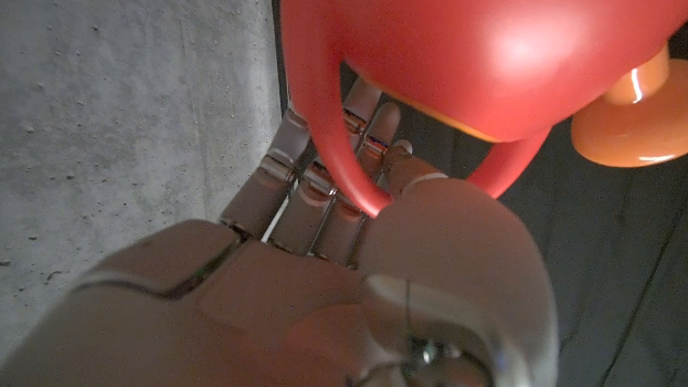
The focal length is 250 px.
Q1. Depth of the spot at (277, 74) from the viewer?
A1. Around 58.2 cm

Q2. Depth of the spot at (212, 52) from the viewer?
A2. Around 44.0 cm

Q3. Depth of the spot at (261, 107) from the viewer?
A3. Around 57.1 cm

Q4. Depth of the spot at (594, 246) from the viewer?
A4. Around 45.9 cm

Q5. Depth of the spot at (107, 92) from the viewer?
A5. Around 30.9 cm

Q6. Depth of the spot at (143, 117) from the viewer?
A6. Around 34.9 cm

